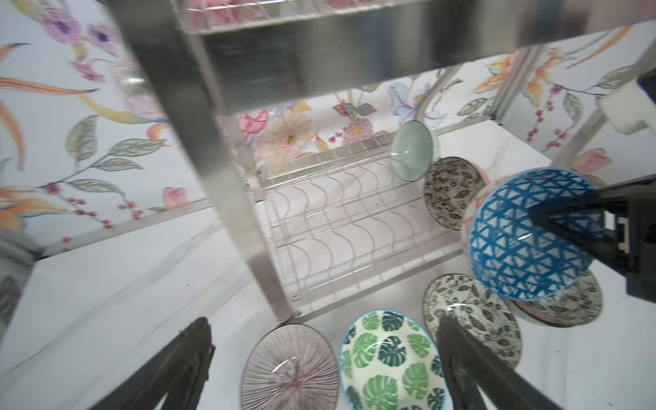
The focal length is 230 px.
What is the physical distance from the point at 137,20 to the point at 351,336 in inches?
12.87

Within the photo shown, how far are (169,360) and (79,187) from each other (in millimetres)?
543

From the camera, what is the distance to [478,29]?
0.113 m

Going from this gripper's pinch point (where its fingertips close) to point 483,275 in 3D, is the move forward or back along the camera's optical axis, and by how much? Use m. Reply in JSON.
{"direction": "forward", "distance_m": 0.124}

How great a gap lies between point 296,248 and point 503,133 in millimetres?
631

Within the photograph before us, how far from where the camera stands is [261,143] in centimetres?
51.1

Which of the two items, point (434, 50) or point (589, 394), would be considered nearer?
point (434, 50)

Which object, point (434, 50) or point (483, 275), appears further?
point (483, 275)

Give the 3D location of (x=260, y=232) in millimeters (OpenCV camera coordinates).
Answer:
(-46, 22, 165)

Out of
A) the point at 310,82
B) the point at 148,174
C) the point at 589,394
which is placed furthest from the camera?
the point at 148,174

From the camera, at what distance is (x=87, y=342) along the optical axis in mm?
346

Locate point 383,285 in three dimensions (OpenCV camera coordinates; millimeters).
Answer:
(97, 134, 382)

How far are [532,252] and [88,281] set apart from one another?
0.651 m

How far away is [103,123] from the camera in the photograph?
37.8 centimetres

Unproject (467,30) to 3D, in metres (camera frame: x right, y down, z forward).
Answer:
(0.070, -0.077, 0.112)

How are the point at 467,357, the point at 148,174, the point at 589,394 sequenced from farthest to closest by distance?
1. the point at 148,174
2. the point at 589,394
3. the point at 467,357

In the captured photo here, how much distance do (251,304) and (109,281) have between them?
26.4 cm

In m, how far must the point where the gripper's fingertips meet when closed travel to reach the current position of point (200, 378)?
0.048

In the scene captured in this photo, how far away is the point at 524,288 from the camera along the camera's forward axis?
8.65 inches

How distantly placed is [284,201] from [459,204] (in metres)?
0.344

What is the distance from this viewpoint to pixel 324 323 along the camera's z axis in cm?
35.1

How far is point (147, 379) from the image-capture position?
6.4cm

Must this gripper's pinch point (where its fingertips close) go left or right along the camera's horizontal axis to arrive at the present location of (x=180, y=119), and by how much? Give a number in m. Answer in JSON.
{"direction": "left", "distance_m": 0.060}

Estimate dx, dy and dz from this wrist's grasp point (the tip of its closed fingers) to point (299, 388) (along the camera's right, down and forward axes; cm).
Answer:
(-3.2, 17.6, 20.1)

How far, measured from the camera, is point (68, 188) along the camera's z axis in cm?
41.9

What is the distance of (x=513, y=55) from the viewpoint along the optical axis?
23.91 inches
